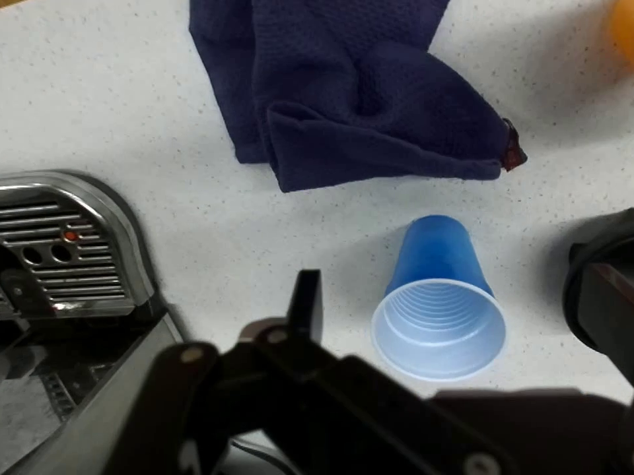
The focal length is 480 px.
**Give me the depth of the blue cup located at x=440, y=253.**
32.9 cm

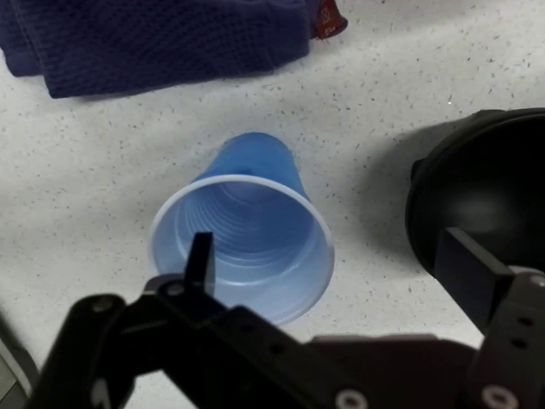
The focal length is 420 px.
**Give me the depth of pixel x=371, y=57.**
27.4 cm

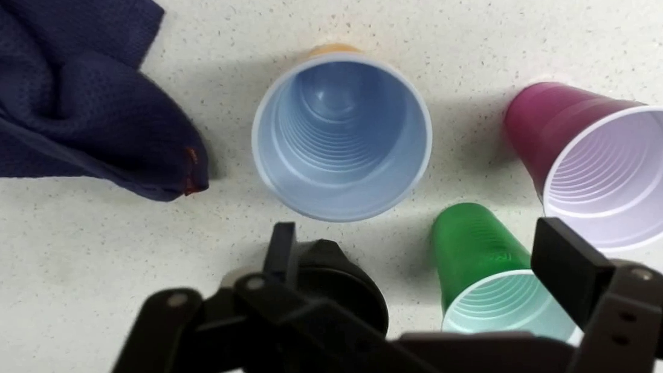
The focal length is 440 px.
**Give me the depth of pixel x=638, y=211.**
27.5 cm

